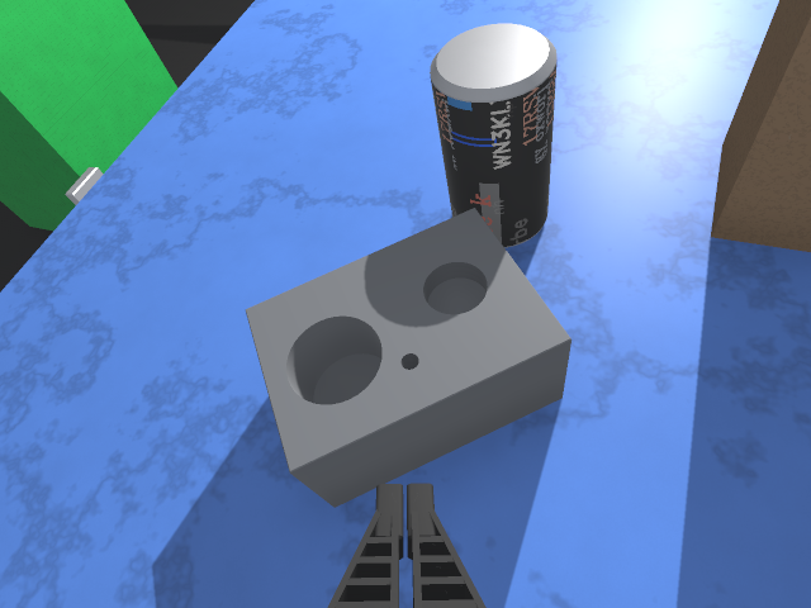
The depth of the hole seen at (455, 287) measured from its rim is 0.6 in.
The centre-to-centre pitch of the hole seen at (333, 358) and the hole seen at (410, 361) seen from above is 1.5 in.
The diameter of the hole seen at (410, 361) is 0.3 in.
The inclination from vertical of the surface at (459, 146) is 0 deg.
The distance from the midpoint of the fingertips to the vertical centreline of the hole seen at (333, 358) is 3.9 in.
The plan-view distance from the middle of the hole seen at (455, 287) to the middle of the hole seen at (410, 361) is 1.8 in.
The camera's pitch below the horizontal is 55 deg.
